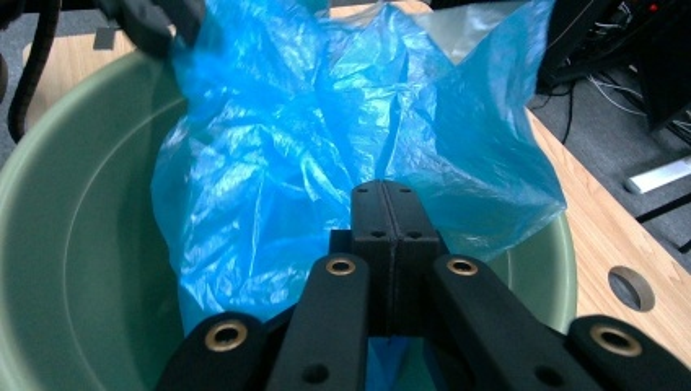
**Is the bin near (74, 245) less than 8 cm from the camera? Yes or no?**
No.

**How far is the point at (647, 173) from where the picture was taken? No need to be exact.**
Approximately 137 cm.

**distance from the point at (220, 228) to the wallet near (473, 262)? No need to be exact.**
No wallet in this image.

